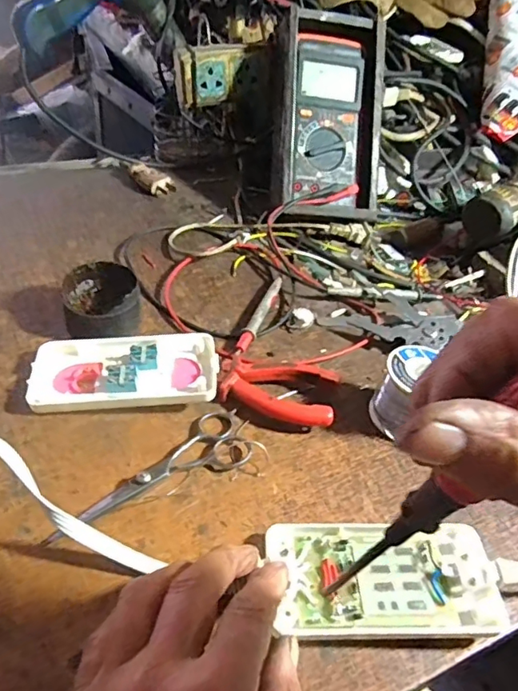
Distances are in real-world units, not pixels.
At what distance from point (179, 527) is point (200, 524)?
0.040ft

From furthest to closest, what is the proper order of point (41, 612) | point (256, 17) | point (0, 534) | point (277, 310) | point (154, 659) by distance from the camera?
point (256, 17) → point (277, 310) → point (0, 534) → point (41, 612) → point (154, 659)

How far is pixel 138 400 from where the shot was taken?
14.34 inches

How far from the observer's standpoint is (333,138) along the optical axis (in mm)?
561

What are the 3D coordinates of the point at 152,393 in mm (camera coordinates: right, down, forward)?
(-74, 33, 368)

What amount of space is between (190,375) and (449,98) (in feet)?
1.780

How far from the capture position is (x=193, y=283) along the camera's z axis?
1.594 feet

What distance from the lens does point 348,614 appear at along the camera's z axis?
27.8cm

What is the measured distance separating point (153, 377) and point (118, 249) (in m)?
0.184

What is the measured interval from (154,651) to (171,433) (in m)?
0.159

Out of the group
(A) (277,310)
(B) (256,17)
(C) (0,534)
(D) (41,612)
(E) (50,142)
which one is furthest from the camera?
(E) (50,142)

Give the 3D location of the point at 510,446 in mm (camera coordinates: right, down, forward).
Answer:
(63, 25, 134)

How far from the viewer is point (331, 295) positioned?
49.2 cm

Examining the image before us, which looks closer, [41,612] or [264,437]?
[41,612]

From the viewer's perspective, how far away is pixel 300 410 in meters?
0.370

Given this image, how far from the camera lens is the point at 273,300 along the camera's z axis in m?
0.470

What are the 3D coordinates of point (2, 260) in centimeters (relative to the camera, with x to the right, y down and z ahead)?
(-22.8, -7.6, 47.4)

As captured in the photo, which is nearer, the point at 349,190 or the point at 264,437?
the point at 264,437

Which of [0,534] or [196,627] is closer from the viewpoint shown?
[196,627]

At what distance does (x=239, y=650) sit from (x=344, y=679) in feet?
0.278

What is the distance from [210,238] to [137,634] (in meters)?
0.388

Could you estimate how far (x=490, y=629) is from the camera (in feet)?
0.917

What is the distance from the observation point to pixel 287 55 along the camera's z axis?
1.744 ft
